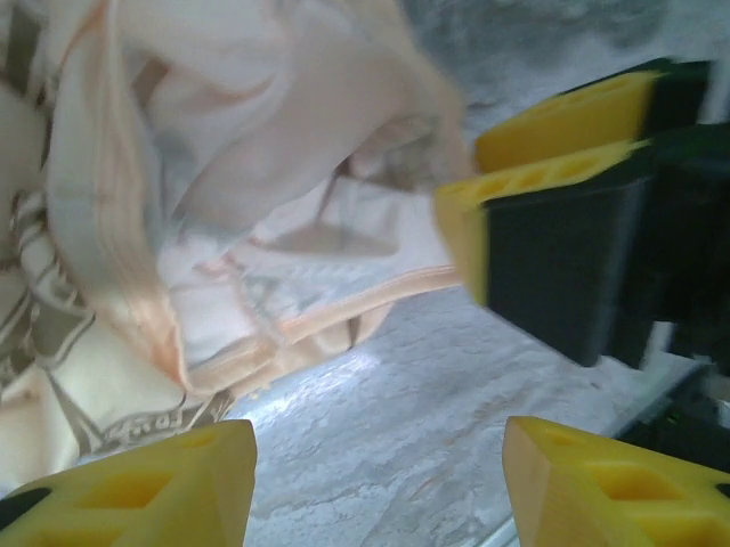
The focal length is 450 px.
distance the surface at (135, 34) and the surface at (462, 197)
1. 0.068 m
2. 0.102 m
2
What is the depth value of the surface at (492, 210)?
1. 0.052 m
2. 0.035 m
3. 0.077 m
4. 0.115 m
4
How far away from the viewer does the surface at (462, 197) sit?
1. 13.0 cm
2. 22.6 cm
1
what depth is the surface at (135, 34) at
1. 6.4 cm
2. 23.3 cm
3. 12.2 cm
3
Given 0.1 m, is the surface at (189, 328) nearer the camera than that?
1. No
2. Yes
1
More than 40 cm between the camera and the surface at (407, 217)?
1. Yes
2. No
2
